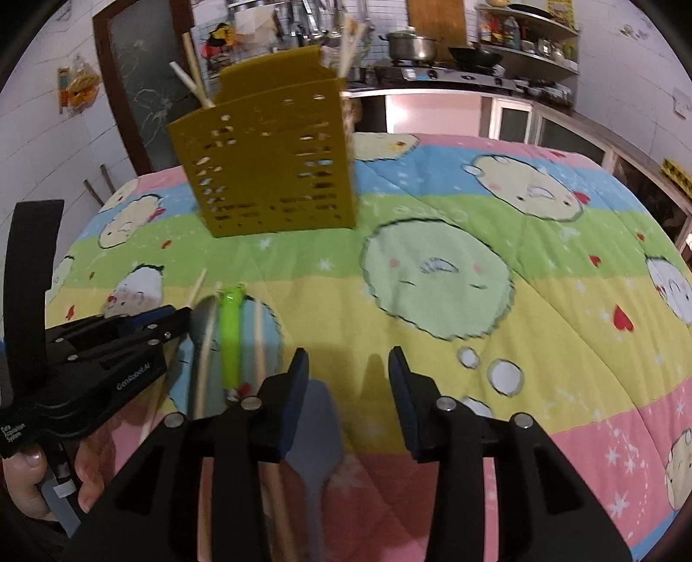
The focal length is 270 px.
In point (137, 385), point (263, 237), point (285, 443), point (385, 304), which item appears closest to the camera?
point (285, 443)

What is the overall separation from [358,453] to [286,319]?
0.095 metres

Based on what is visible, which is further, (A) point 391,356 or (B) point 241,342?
(B) point 241,342

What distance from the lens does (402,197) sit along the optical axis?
24.9 cm

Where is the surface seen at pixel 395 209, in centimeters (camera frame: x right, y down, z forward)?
(4.5, -6.8, 23.5)

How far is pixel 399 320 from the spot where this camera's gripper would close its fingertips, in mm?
46

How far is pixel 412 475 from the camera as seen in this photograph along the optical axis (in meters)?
0.101

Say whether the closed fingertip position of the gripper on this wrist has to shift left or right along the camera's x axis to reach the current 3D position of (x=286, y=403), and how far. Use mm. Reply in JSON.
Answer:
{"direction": "left", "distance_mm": 21}

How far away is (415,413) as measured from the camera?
0.075 meters

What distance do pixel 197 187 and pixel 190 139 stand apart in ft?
0.157

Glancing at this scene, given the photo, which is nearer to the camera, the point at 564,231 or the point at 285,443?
the point at 285,443

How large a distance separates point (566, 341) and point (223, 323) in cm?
22.9

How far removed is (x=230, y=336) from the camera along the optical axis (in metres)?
0.158

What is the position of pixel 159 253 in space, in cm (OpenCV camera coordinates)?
(-21.0, -3.4, 24.4)

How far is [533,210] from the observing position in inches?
8.44

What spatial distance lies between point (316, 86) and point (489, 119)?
4.342 ft

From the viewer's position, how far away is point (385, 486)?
0.325 ft

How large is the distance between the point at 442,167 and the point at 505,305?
0.198 m

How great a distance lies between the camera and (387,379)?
0.137 meters

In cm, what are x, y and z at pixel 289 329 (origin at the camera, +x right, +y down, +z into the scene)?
(-3.6, 2.9, 16.5)

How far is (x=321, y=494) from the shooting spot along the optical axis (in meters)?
0.098

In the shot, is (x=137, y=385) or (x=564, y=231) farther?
(x=564, y=231)

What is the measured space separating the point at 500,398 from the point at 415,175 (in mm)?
246

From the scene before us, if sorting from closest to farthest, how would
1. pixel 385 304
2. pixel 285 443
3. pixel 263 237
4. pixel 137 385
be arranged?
pixel 285 443 < pixel 137 385 < pixel 385 304 < pixel 263 237

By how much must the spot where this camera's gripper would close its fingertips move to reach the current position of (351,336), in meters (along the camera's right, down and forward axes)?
(0.002, -0.005, 0.028)

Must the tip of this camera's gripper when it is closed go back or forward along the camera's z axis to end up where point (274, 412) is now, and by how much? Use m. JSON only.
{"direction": "back", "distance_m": 0.054}

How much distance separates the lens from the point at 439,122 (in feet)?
3.394
